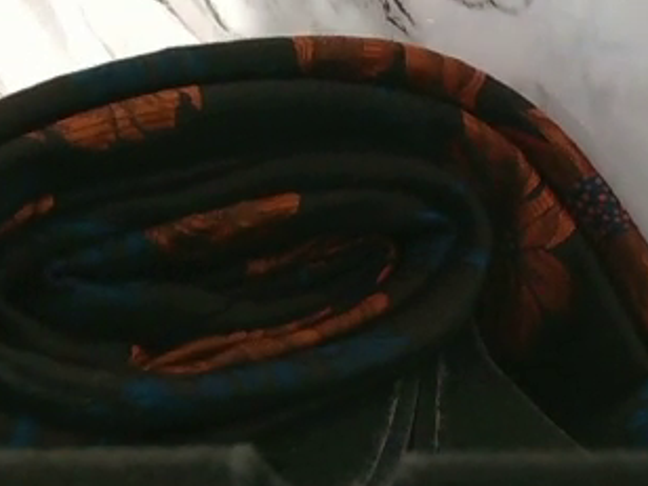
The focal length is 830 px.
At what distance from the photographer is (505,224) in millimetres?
120

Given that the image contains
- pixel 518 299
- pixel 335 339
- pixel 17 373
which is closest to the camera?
pixel 17 373

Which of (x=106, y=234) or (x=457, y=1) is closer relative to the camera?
(x=106, y=234)

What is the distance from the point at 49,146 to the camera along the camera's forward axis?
0.274 ft

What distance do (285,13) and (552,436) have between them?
0.096 m

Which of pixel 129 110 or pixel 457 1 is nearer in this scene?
pixel 129 110

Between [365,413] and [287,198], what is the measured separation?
0.091 ft

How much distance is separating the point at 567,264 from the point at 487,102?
1.07 inches

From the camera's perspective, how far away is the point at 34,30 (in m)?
0.205

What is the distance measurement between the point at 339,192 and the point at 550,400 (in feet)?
0.163

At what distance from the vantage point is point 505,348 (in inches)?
4.99

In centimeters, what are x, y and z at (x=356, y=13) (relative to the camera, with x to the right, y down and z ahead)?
(0.6, -3.9, 13.9)

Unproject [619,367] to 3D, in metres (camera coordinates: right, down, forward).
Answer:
(0.044, 0.019, 0.120)

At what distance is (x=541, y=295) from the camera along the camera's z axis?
0.401ft

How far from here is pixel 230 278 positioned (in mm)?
101

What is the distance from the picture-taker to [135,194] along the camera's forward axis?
9.3cm

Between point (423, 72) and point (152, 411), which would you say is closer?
point (152, 411)

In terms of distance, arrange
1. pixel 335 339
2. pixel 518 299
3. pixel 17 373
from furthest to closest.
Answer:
pixel 518 299 > pixel 335 339 > pixel 17 373

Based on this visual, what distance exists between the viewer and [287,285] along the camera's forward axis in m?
0.104

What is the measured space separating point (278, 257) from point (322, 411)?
21 millimetres

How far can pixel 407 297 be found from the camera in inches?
4.25

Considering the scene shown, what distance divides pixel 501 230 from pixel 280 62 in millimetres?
43

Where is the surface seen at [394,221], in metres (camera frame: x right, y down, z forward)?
(0.010, -0.003, 0.110)
